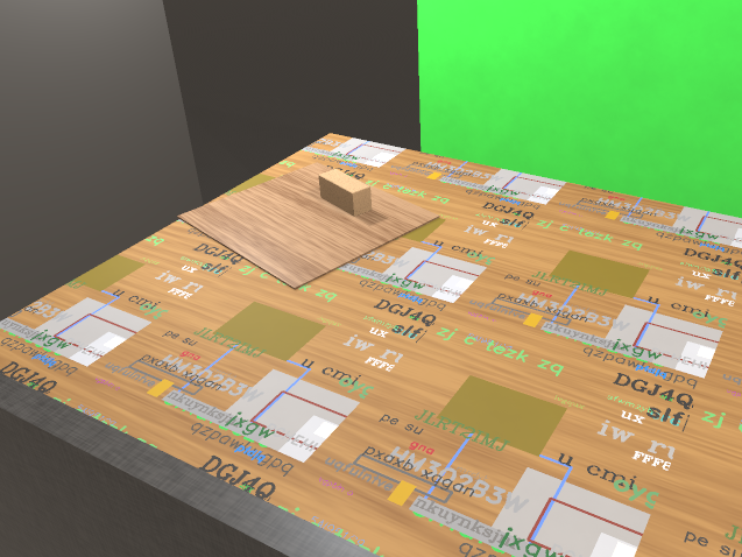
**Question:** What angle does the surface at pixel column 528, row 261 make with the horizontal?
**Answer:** approximately 0 degrees

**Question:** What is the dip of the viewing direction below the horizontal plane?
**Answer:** approximately 32 degrees

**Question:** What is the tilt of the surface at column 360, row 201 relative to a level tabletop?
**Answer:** approximately 90 degrees

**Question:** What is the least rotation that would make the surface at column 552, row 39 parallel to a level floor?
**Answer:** approximately 90 degrees

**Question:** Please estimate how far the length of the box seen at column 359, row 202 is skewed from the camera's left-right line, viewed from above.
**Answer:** approximately 53 degrees

